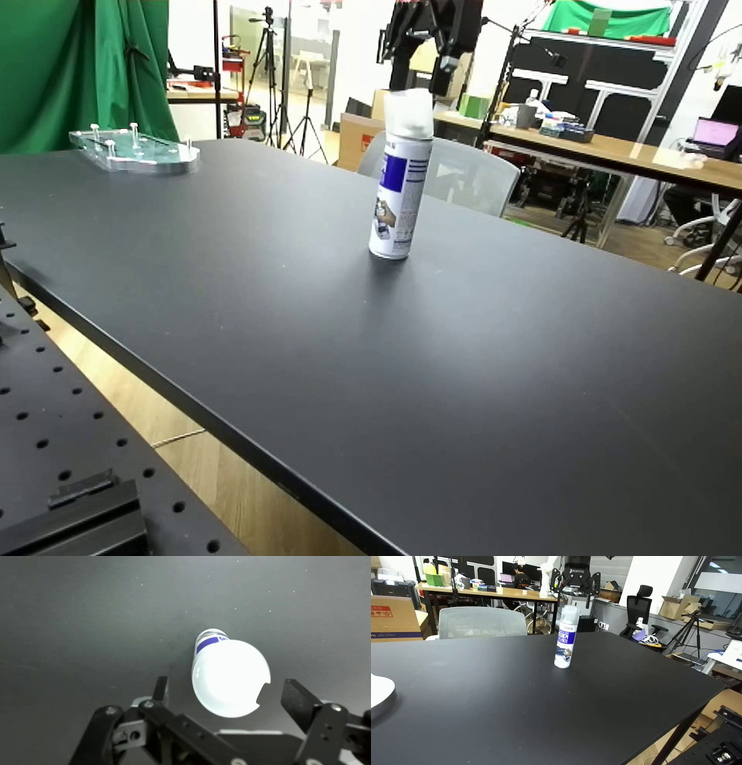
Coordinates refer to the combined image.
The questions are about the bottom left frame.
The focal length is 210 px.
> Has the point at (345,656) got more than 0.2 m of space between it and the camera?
yep
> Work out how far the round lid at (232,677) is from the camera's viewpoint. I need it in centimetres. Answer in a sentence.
Measured from the camera, the round lid at (232,677) is 19.7 cm away.
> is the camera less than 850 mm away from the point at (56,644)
yep
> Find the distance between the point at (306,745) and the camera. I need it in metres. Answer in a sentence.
From where the picture was taken, the point at (306,745) is about 0.079 m away.
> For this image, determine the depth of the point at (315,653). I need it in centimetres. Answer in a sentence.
The depth of the point at (315,653) is 36.7 cm.
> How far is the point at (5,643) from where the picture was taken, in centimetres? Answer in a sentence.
The estimated depth of the point at (5,643) from the camera is 39.0 cm.
